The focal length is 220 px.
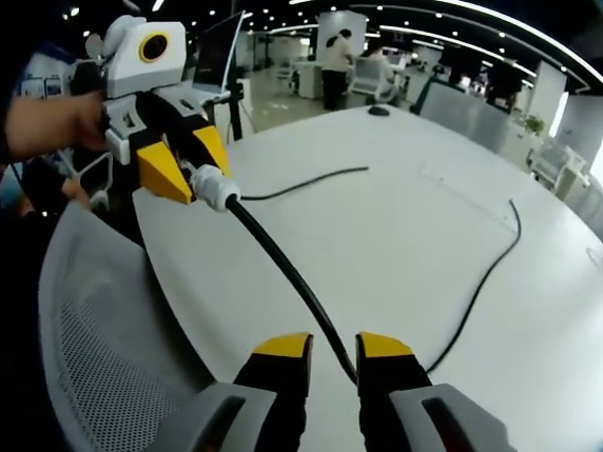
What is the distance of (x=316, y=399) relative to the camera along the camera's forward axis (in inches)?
7.04

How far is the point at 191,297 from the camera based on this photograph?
0.867 feet

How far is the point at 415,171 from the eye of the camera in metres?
0.500

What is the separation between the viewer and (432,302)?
252 mm

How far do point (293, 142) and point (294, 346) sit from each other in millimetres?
576

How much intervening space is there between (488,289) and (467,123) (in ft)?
3.030

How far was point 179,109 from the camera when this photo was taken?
14.2 cm

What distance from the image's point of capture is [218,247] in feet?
1.072

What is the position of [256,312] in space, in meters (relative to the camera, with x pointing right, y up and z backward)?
(-0.056, -0.105, -0.254)

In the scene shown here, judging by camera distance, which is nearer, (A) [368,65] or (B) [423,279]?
(B) [423,279]

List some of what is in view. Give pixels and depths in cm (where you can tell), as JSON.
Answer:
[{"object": "grey mesh chair", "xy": [95, 355]}, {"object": "cable", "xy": [291, 276]}, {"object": "gland", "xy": [212, 188], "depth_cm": 11.2}]

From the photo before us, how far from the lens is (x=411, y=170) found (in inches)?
19.76

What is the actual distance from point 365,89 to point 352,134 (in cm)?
243.2

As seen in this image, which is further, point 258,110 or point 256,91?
point 256,91

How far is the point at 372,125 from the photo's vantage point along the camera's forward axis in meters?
0.730

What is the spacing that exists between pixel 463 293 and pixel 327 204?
27.6cm

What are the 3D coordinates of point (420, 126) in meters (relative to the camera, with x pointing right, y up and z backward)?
(0.498, 0.430, -0.790)
